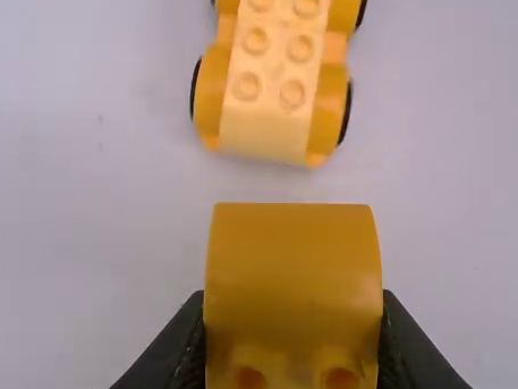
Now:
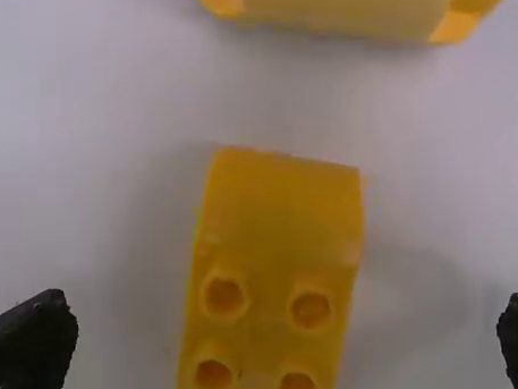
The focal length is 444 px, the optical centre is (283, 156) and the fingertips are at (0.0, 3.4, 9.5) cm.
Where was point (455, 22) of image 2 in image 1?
[315, 158]
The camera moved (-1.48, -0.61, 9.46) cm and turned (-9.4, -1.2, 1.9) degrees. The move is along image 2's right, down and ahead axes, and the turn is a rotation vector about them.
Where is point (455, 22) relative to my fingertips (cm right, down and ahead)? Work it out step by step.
Same point in image 1: (315, 158)
Lens distortion: small
Without the rotation = (315, 158) rotated by (9.4, 1.2, -1.9) degrees = (324, 83)
Shift in x = 324 - 455 = -131 px
Pixels from centre = 324 - 283 = 41 px
Depth = (focal length × move right - pixels from centre × move ahead) / shift = (444 × (-1.48) - 41 × 9.46) / (-131) = (-657.12 - 387.86) / (-131) = -1044.98 / (-131) = 8.0 cm
Right of the camera = (x - centre x) × depth / focal length = (455 - 283) × 8.0 / 444 = 3.1 cm
Down from the camera = (y - centre y) × depth / focal length = (22 - 156) × 8.0 / 444 = -2.4 cm
From the fingertips = (right, down, depth) - fingertips = (3.1, -2.4, 8.0) - (0.0, 3.4, 9.5) = (3.1, -5.8, -1.5) cm
Between the fingers? no
